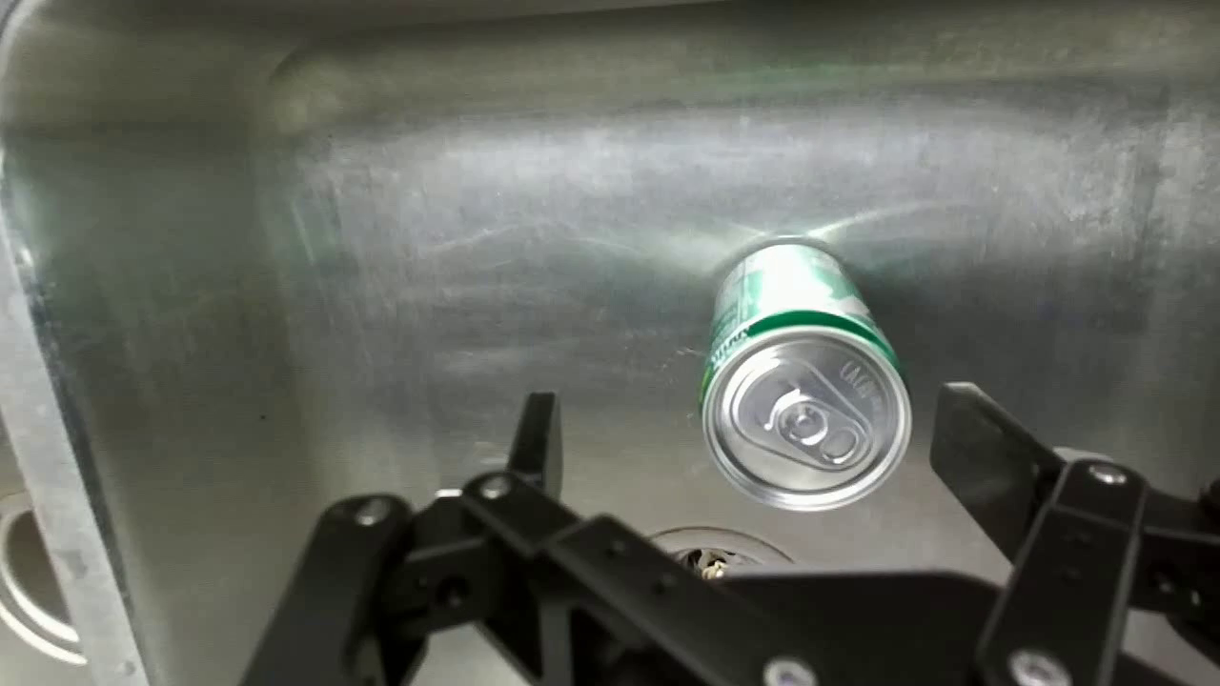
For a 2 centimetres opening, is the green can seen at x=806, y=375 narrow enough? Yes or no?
no
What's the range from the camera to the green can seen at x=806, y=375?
Around 18.0 centimetres.
